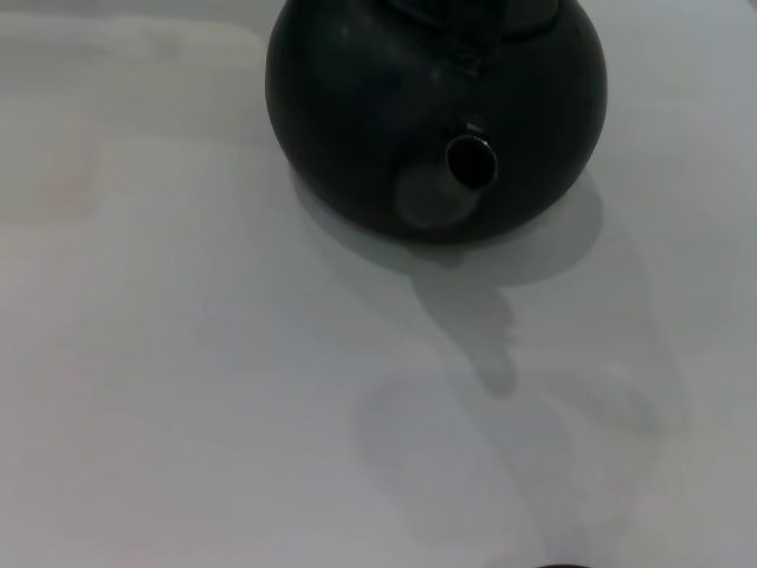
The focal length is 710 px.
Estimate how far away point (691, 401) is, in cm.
26.0
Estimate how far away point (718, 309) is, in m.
0.29
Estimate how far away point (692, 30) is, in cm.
46.1
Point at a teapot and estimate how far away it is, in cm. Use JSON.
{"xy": [440, 121], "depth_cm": 22.9}
